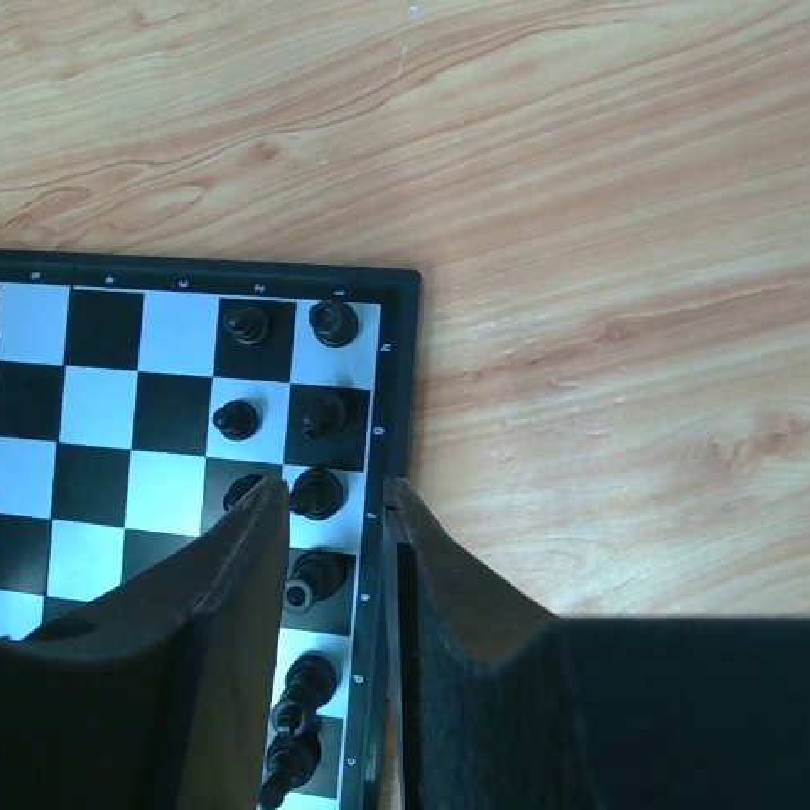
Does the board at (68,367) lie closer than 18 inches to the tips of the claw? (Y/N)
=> Y
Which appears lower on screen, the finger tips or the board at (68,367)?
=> the finger tips
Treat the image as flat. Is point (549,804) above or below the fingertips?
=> below
